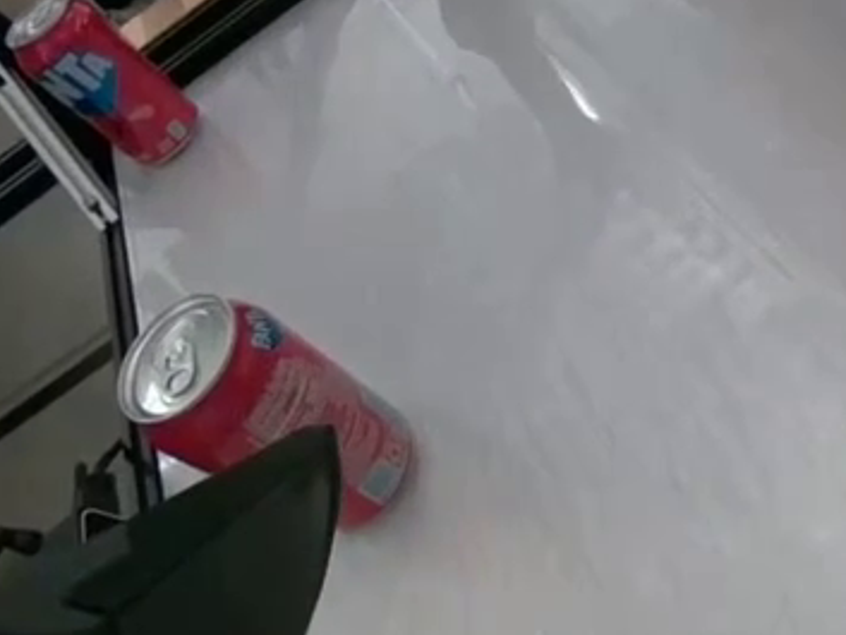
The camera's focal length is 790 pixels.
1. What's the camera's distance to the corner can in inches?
21.6 in.
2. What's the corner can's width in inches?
2.5 in, roughly.
